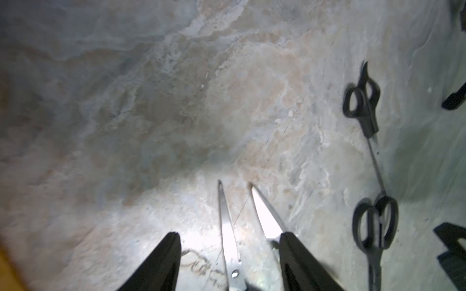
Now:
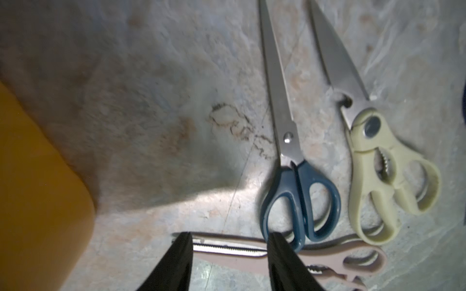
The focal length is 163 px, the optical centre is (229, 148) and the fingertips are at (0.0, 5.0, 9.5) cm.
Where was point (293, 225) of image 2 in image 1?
out of view
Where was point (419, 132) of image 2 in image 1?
[328, 254]
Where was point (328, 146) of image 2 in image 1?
[266, 272]
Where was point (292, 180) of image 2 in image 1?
out of view
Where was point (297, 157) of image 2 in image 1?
[242, 287]
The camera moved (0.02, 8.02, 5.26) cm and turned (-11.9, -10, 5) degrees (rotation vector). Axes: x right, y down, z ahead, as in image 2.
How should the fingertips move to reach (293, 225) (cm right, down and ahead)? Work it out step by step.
Same point in image 1: out of view, so can't triangulate
Estimated depth ≈ 13.4 cm
Right of the camera ≈ 5.2 cm
Down from the camera ≈ 5.9 cm
Offset = (right, down, depth) - fingertips = (5.2, 5.9, 13.4) - (0.0, 5.0, 9.5) = (5.2, 0.9, 3.9) cm
Between the fingers? no
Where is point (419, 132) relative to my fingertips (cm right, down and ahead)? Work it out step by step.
Same point in image 1: (328, 254)
Lens distortion: small, but non-square pixels can throw off triangulation
Estimated depth ≈ 13.9 cm
Right of the camera = (x - centre x) * depth / focal length = (419 - 229) * 13.9 / 163 = 16.2 cm
Down from the camera = (y - centre y) * depth / focal length = (132 - 148) * 13.9 / 163 = -1.4 cm
Offset = (right, down, depth) - fingertips = (16.2, -1.4, 13.9) - (0.0, 5.0, 9.5) = (16.2, -6.4, 4.4) cm
Between the fingers? no
